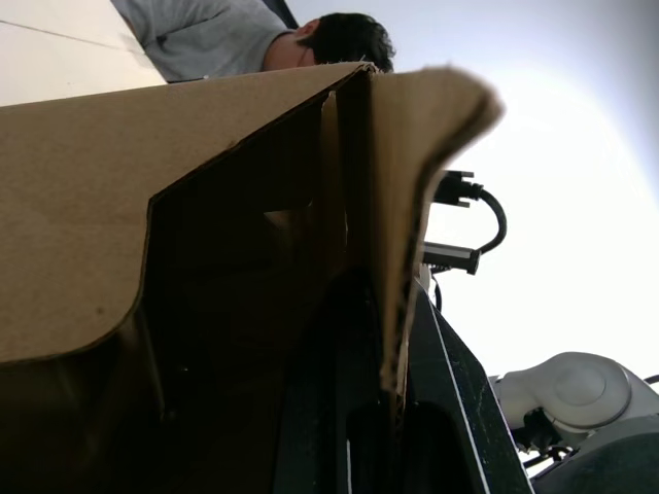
Please tell me the depth of the brown wall seen at 124,206 as seen from the camera. I need it in inches. Digits only. 2.5
Which is the more faraway one, the surface at 135,47 or the surface at 27,18? surface at 135,47
Would you say the surface at 582,480 or the surface at 71,170 is farther from the camera? surface at 582,480
